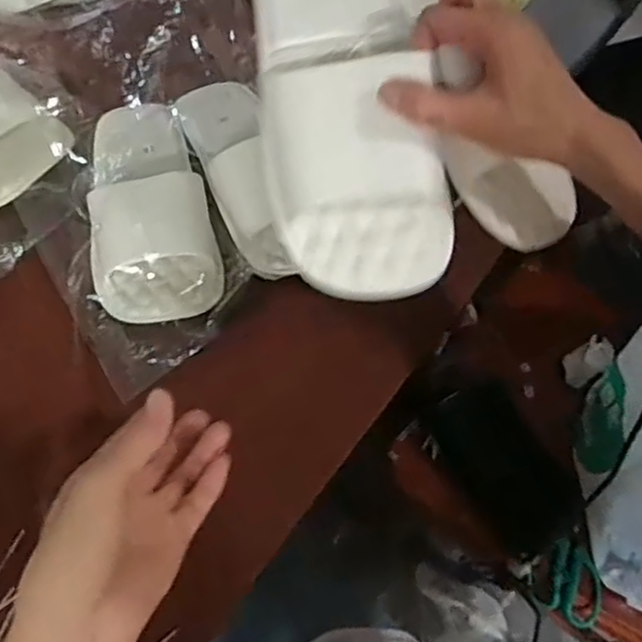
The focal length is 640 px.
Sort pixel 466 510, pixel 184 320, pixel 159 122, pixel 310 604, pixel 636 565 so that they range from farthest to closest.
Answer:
pixel 310 604 → pixel 466 510 → pixel 636 565 → pixel 159 122 → pixel 184 320

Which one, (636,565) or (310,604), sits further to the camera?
(310,604)

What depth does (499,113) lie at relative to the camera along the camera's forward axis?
1.101 feet

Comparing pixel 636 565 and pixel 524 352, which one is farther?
pixel 524 352

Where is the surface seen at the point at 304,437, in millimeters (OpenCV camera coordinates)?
(-13, 91, 515)

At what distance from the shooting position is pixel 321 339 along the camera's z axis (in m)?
0.52

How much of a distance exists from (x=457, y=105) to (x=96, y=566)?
0.939 ft

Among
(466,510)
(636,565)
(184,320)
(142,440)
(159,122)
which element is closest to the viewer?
(142,440)

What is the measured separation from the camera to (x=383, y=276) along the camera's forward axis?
0.40 m

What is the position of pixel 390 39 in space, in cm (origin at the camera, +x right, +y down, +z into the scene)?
(4.4, -17.9, 39.3)

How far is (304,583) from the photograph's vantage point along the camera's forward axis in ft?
3.87

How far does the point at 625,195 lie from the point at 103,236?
36.9 cm

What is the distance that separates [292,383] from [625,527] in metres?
0.47

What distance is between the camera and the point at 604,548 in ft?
2.52

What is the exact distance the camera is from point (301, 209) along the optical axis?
0.40 metres

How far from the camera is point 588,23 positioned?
964mm

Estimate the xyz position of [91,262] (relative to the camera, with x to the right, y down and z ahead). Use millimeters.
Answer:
(-184, -48, 517)

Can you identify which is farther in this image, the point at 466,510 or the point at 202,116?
the point at 466,510

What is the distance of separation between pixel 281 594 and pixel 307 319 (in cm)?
27.3

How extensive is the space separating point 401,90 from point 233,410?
0.924ft

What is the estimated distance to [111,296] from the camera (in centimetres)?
50.4

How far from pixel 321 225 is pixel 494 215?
4.21 inches

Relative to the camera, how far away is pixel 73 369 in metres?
0.48
